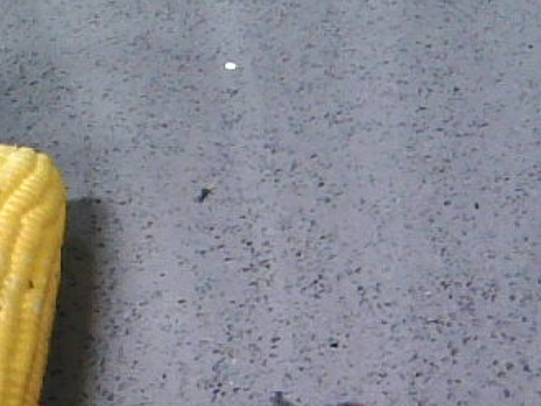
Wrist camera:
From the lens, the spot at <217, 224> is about 32.4 cm away.
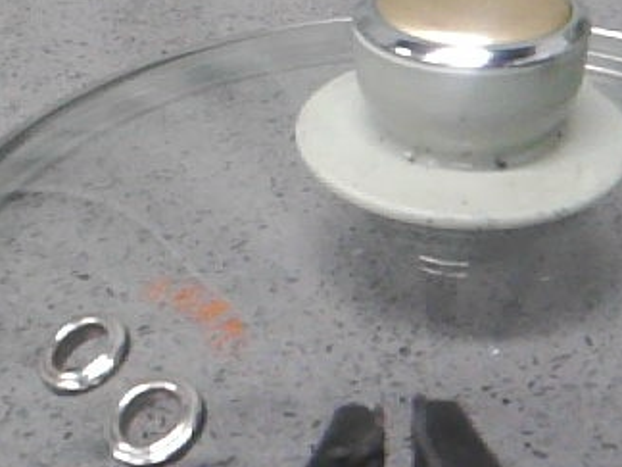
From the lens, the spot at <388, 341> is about 19.8 cm away.
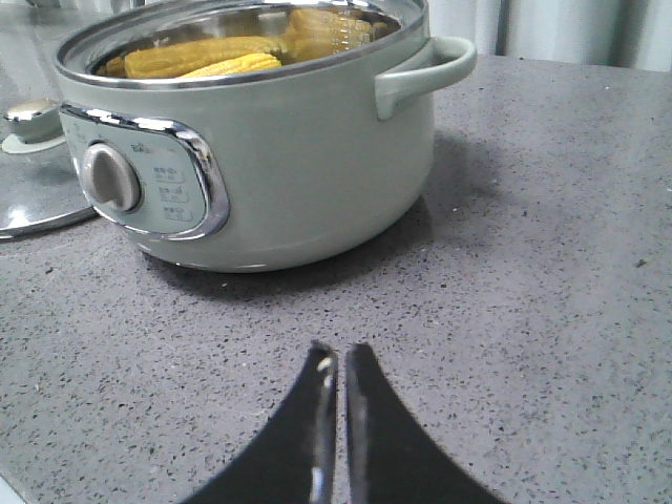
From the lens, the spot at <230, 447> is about 23.7 cm away.
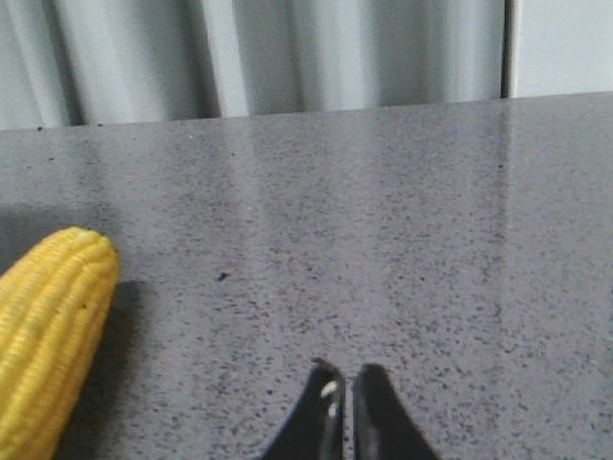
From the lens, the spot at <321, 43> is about 65.0 cm away.
